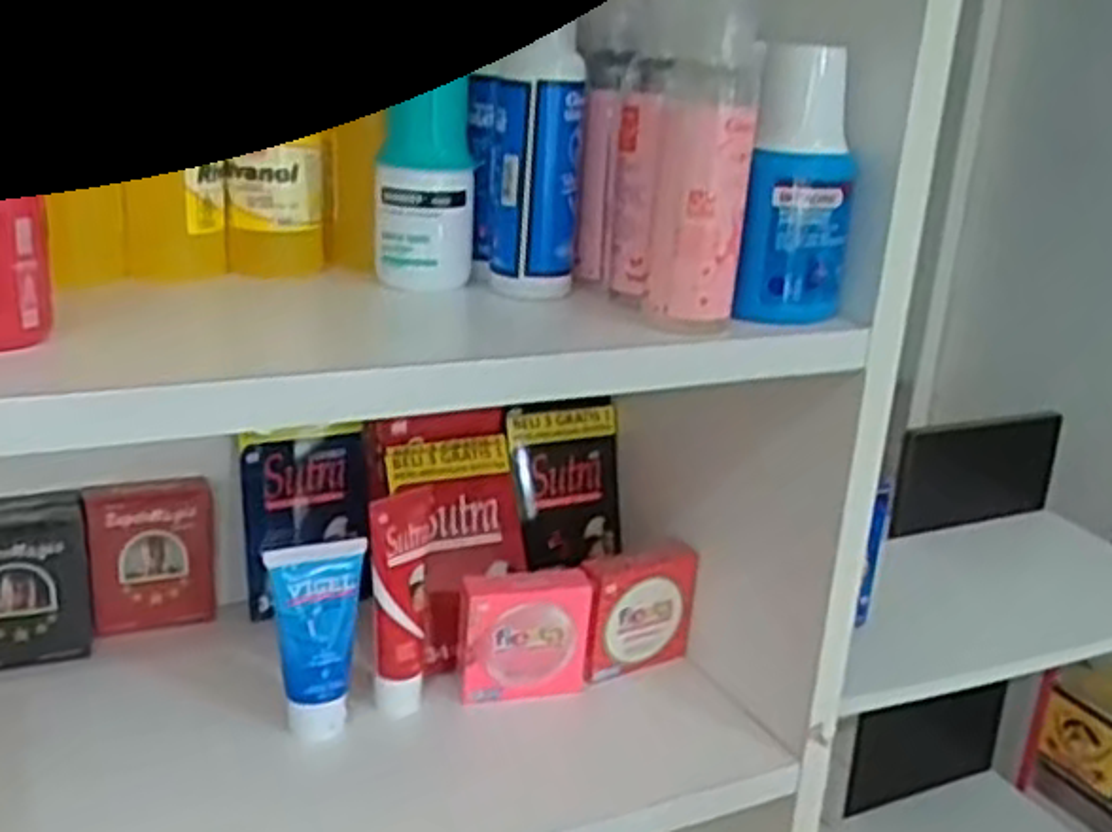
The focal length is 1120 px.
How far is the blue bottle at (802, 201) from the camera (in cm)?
47.7
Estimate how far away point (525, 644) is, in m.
0.573
